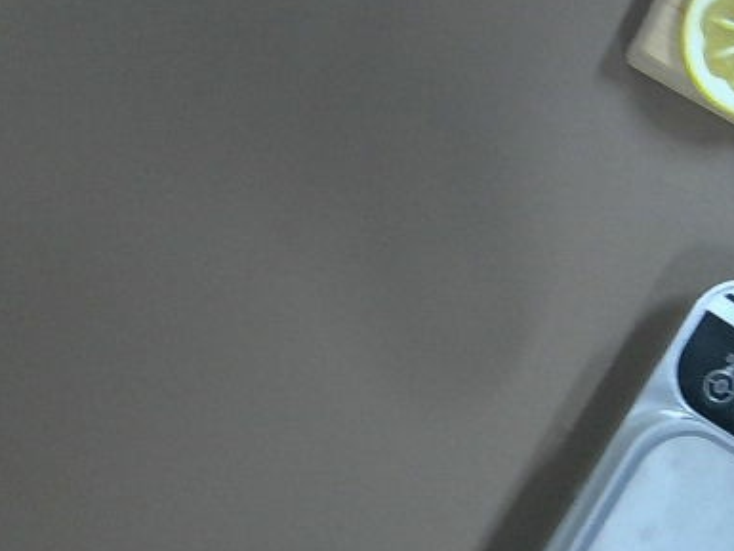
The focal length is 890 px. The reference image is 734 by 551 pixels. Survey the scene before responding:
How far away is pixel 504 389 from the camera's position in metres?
0.32

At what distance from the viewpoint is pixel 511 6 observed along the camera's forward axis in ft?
1.06

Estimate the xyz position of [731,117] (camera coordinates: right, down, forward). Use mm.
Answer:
(131, -57, 314)

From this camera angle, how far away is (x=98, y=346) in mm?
316

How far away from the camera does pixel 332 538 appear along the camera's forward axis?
12.54 inches

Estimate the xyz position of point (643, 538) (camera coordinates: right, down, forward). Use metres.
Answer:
(0.093, 0.089, 0.287)

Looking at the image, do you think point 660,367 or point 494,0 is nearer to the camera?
point 660,367

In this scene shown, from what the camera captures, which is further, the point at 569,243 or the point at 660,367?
the point at 569,243

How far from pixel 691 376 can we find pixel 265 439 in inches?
6.02

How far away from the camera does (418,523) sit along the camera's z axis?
12.59 inches

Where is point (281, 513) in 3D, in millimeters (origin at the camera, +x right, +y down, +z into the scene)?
(-31, 86, 318)

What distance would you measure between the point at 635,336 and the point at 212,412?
0.516ft

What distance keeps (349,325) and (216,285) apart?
4.9cm

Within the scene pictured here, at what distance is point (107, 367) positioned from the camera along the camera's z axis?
12.45 inches

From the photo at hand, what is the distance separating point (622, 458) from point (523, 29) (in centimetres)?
15.8

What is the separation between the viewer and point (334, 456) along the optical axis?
1.046 ft

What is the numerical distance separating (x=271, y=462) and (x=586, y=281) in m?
0.13

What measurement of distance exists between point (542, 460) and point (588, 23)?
0.16m

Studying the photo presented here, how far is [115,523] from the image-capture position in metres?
0.32

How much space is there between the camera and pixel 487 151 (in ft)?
1.06

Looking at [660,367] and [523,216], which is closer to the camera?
[660,367]
